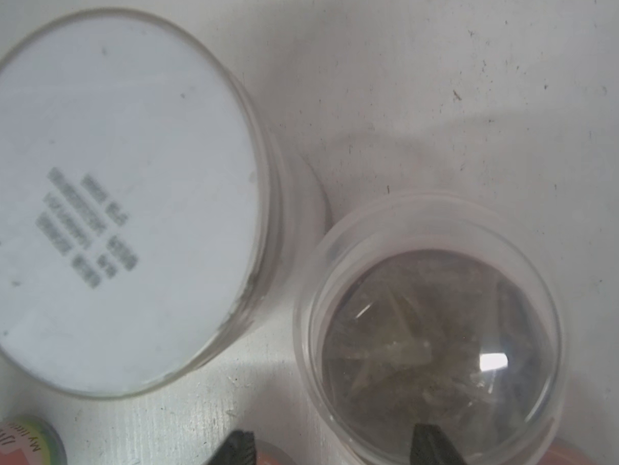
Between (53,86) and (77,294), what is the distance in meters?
0.04

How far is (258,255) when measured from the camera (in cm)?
7.5

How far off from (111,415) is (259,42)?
0.655 ft

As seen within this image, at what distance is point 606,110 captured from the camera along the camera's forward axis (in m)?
0.15

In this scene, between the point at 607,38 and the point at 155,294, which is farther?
the point at 607,38

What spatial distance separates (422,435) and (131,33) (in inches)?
4.50

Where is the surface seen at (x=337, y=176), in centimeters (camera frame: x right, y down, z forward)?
(1.4, -2.5, 16.7)

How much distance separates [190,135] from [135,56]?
0.02 metres

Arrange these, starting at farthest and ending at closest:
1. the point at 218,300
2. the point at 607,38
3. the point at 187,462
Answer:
the point at 187,462 > the point at 607,38 > the point at 218,300

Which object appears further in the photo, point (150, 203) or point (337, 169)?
point (337, 169)

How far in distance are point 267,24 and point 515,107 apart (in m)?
0.12

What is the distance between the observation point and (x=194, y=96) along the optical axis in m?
0.08

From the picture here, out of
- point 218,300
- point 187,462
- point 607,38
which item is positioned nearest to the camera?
point 218,300

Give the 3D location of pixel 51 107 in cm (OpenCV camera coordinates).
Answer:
(-6.0, -2.7, 8.0)

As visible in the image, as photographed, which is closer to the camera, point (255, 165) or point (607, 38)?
point (255, 165)

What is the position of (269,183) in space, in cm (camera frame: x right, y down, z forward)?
(-0.9, -1.0, 7.7)

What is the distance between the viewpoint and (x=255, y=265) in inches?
2.93

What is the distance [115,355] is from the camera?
2.97 inches

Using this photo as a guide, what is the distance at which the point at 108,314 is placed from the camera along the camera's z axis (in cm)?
7.6

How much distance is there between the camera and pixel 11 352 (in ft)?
0.27

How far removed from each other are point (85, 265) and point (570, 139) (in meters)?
0.19

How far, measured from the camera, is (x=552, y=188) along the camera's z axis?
15.2 centimetres

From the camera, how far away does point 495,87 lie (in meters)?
0.16
